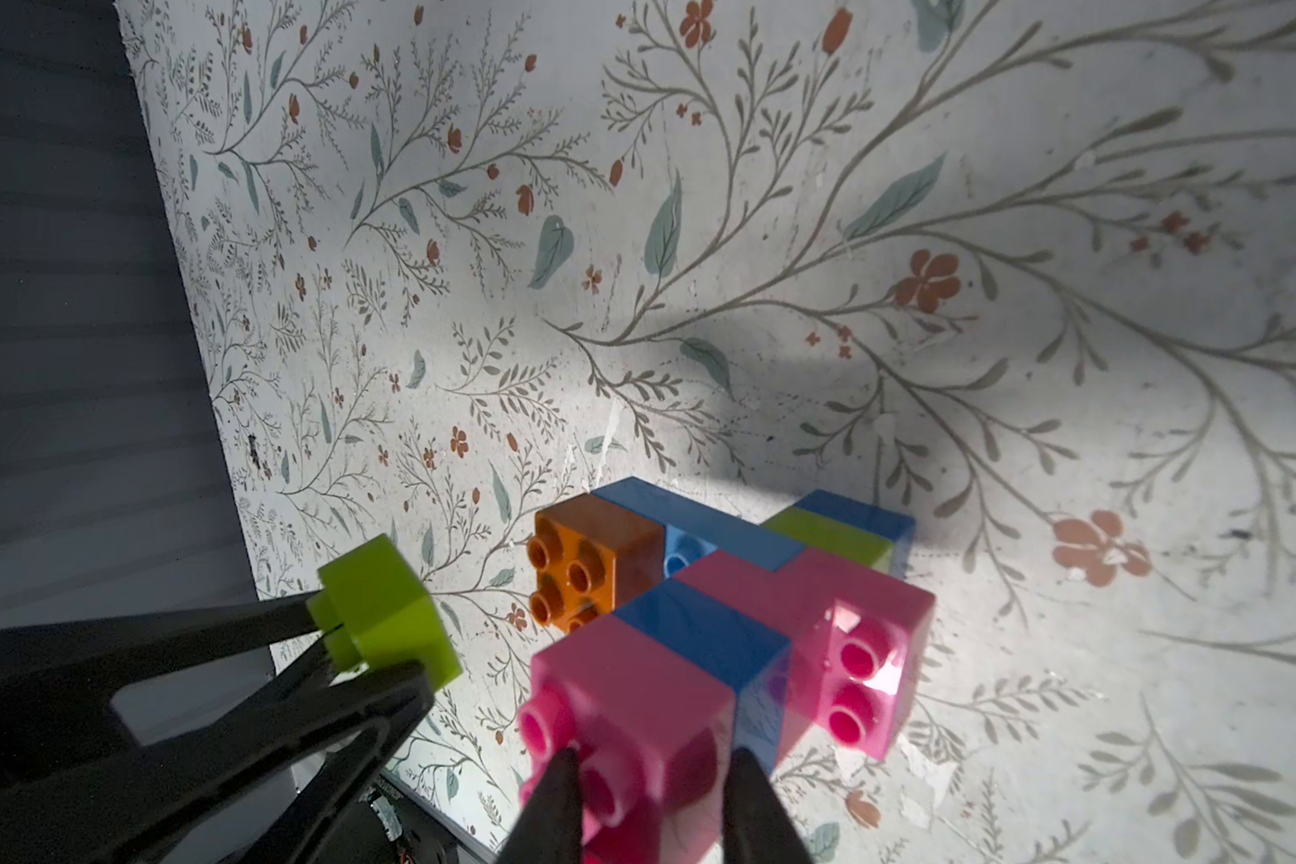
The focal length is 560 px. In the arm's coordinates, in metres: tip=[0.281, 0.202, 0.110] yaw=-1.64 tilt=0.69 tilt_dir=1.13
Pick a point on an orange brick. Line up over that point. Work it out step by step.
Orange brick: at (594, 551)
Going straight down, the gripper lands at: (665, 777)
Offset right in the picture: about -0.045 m
Offset up in the picture: about 0.018 m
Picture right, in the arm's axes = (cos(yaw), sin(yaw)) = (cos(-1.64), sin(-1.64)) = (-0.069, -0.998)
Picture up, in the arm's axes = (-sin(yaw), cos(yaw)) = (0.998, -0.069)
Move = offset right * picture right + offset up * picture up = -0.045 * (-0.069, -0.998) + 0.018 * (0.998, -0.069) = (0.021, 0.044) m
Goal = tip + move = (0.281, 0.202) + (0.021, 0.044) = (0.302, 0.246) m
Length of the move = sqrt(0.021^2 + 0.044^2) = 0.049 m
Lined up before the move (within 0.02 m)? 0.049 >= 0.02, so no
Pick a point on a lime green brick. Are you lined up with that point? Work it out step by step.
Lime green brick: at (373, 610)
Going straight down, the gripper lands at: (665, 777)
Offset right in the picture: about -0.084 m
Offset up in the picture: about 0.006 m
Picture right, in the arm's axes = (cos(yaw), sin(yaw)) = (cos(-1.64), sin(-1.64)) = (-0.069, -0.998)
Picture up, in the arm's axes = (-sin(yaw), cos(yaw)) = (0.998, -0.069)
Move = offset right * picture right + offset up * picture up = -0.084 * (-0.069, -0.998) + 0.006 * (0.998, -0.069) = (0.012, 0.083) m
Goal = tip + move = (0.281, 0.202) + (0.012, 0.083) = (0.293, 0.285) m
Length of the move = sqrt(0.012^2 + 0.083^2) = 0.084 m
Lined up (within 0.02 m)? 0.084 >= 0.02, so no
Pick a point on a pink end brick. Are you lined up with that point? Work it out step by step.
Pink end brick: at (621, 700)
Going straight down, the gripper lands at: (665, 777)
Offset right in the picture: about -0.004 m
Offset up in the picture: about 0.015 m
Picture right, in the arm's axes = (cos(yaw), sin(yaw)) = (cos(-1.64), sin(-1.64)) = (-0.069, -0.998)
Picture up, in the arm's axes = (-sin(yaw), cos(yaw)) = (0.998, -0.069)
Move = offset right * picture right + offset up * picture up = -0.004 * (-0.069, -0.998) + 0.015 * (0.998, -0.069) = (0.015, 0.003) m
Goal = tip + move = (0.281, 0.202) + (0.015, 0.003) = (0.296, 0.205) m
Length of the move = sqrt(0.015^2 + 0.003^2) = 0.015 m
Lined up (within 0.02 m)? 0.015 < 0.02, so yes
